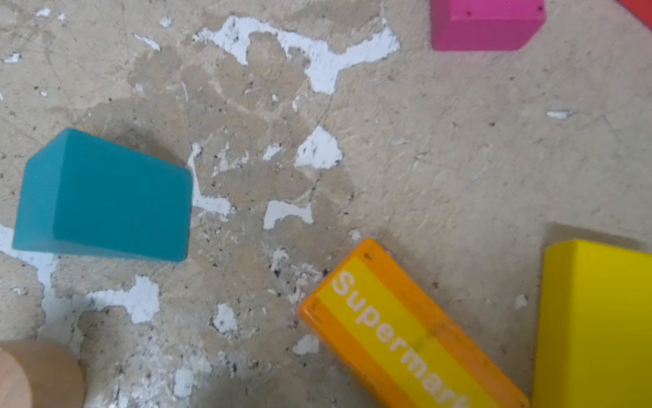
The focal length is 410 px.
| point <281, 308> distance from viewpoint | 13 cm |
| real distance point <554, 200> to point <539, 22> | 5 cm |
| point <130, 28>/point <205, 328> farther from lens | Point <130, 28> |
| point <440, 35> / point <205, 328> distance | 12 cm |
